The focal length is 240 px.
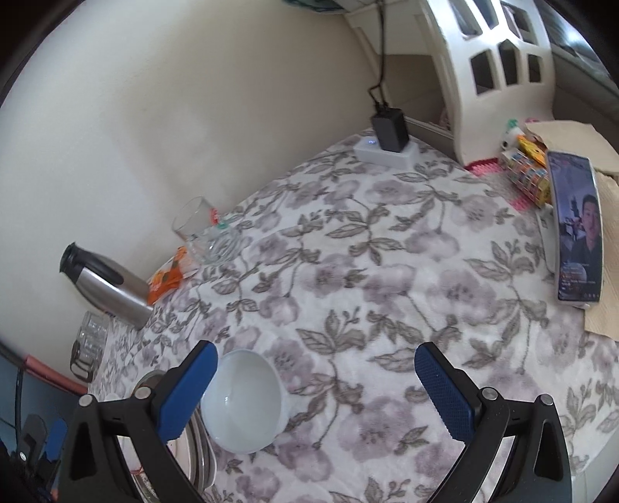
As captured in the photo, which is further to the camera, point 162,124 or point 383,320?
point 162,124

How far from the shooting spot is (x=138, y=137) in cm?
35.4

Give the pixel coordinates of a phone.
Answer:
[577,228]

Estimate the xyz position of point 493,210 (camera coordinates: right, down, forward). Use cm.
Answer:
(23.8, -8.2, 24.1)

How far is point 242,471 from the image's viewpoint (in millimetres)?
207

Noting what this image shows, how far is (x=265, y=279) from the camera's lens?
1.130 ft

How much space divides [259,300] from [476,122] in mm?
430

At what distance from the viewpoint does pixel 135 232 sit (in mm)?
507

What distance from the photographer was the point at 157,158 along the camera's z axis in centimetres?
40.9

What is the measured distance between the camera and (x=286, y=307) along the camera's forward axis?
309 millimetres

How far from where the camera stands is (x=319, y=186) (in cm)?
41.7

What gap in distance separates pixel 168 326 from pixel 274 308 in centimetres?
26.0

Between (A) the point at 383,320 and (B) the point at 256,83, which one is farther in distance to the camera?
(B) the point at 256,83

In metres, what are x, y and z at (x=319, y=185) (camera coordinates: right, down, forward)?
(0.010, -0.162, 0.420)

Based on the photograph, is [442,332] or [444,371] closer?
[444,371]

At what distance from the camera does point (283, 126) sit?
45.9cm

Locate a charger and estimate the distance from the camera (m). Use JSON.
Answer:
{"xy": [389, 144], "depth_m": 0.329}

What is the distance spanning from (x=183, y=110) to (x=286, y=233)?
0.36 meters

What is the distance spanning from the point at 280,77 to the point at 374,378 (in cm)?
55.5
